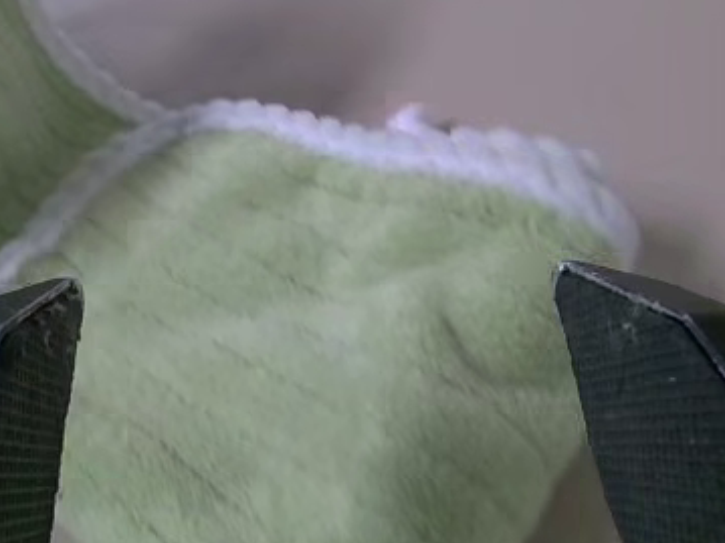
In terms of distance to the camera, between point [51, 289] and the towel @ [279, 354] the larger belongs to the towel @ [279, 354].
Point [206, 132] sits 0.23 m from the camera.
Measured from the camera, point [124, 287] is 0.20 m away.
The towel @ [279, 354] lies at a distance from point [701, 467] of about 0.10 m.
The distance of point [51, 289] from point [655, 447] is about 0.07 m.
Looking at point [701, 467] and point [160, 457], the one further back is point [160, 457].
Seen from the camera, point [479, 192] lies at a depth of 0.18 m.
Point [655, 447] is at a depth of 0.08 m.
